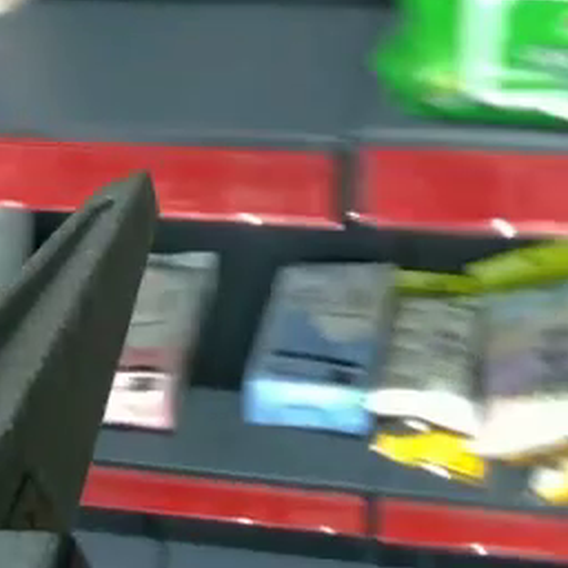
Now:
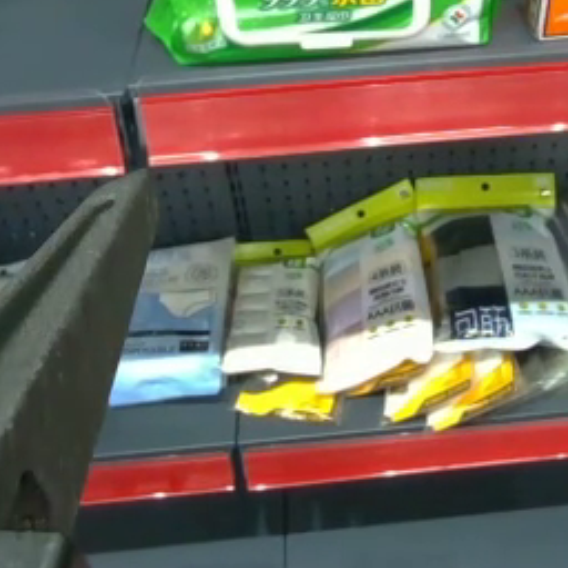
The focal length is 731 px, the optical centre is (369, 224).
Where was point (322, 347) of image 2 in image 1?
[478, 404]
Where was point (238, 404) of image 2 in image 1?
[378, 447]
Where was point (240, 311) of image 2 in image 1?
[394, 347]
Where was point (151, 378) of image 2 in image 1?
[295, 403]
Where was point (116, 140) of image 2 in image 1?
[329, 193]
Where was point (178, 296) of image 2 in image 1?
[330, 319]
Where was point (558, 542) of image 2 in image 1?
out of view
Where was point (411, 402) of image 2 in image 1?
out of view
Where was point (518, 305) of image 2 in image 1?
out of view
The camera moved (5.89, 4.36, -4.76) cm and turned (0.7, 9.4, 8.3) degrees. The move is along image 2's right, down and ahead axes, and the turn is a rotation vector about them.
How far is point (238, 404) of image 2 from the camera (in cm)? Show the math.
In image 1: (378, 447)
Lens distortion: small
Corrected for the turn = (378, 447) rotated by (-0.7, -9.4, -8.3) degrees = (291, 464)
Parallax in y = 464 − 404 = 60 px
Pixels from centre = 464 − 224 = 240 px
Depth = (focal length × move down − pixels from centre × move ahead) ÷ parallax = (731 × 4.36 − 240 × (-4.76)) ÷ 60 = (3187.16 − (-1142.4)) ÷ 60 = 4329.56 ÷ 60 = 72.2 cm
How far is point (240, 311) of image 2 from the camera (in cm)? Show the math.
In image 1: (394, 347)
Lens distortion: small
Corrected for the turn = (394, 347) rotated by (-0.7, -9.4, -8.3) degrees = (292, 361)
Parallax in x = 292 − 240 = 52 px
Pixels from centre = 292 − 369 = -77 px
Depth = (focal length × move right − pixels from centre × move ahead) ÷ parallax = (731 × 5.89 − (-77) × (-4.76)) ÷ 52 = (4305.59 − 366.52) ÷ 52 = 3939.07 ÷ 52 = 75.8 cm
